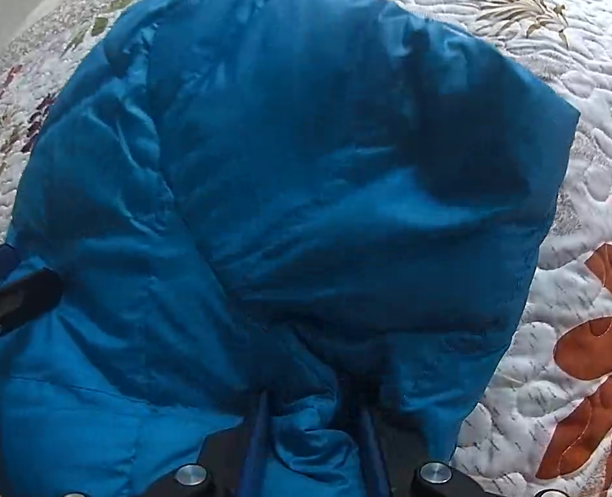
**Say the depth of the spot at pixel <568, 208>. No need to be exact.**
Approximately 15 cm.

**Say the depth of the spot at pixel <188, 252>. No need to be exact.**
Approximately 12 cm.

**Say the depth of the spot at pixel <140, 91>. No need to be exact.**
Approximately 13 cm.

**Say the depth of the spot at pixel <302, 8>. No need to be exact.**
Approximately 11 cm.

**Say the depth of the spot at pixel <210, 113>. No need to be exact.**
Approximately 12 cm.

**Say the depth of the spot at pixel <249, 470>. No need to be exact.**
Approximately 7 cm.

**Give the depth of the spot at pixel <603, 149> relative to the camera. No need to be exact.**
Approximately 16 cm.

